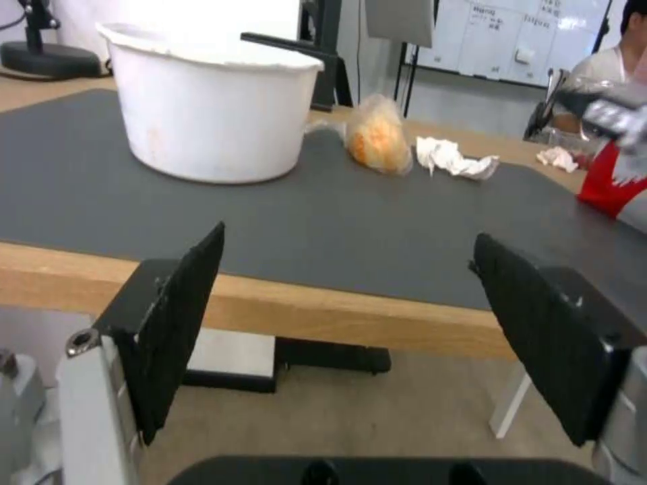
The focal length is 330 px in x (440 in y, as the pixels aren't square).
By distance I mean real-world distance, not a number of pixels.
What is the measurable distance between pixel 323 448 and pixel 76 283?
99.7 centimetres

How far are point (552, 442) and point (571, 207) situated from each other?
105.1cm

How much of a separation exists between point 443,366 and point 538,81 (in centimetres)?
243.4

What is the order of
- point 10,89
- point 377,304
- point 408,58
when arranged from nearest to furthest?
point 377,304 < point 10,89 < point 408,58

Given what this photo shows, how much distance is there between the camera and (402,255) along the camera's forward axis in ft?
0.86

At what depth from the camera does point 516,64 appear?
2.74 meters

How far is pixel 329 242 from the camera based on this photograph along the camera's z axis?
259 mm

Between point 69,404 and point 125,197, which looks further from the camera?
point 125,197

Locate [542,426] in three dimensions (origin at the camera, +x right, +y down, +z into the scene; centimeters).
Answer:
(83.8, 52.4, 123.6)

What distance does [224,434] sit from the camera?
1.03 meters

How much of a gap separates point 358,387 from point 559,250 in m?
1.00

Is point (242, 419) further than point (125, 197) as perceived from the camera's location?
Yes

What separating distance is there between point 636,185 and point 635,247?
0.08 meters

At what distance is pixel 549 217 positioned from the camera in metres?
0.41

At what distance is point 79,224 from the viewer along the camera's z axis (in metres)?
0.22

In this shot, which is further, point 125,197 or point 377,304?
point 125,197

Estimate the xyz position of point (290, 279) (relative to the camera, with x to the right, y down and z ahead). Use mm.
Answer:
(-22, 17, 213)

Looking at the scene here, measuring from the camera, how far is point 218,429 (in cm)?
103.9

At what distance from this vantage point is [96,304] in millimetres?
187

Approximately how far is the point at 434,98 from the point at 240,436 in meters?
2.73

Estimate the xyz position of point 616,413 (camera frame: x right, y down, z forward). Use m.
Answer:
(0.063, 0.028, 0.070)

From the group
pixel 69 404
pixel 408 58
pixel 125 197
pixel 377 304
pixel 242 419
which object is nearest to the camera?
pixel 69 404

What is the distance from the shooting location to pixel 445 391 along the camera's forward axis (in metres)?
1.31
